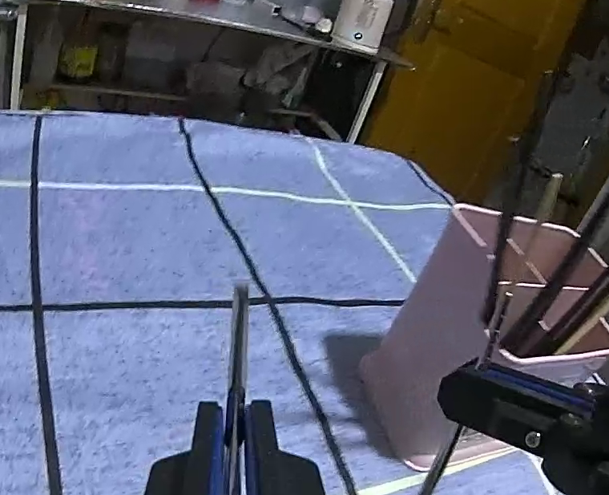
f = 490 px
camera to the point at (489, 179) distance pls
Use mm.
2117 mm
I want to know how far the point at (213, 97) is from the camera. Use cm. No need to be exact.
150 cm
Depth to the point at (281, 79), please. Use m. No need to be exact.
1.59 m
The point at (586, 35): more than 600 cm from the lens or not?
No
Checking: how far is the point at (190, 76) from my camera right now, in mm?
1501 mm
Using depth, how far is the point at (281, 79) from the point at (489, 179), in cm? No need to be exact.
108 cm
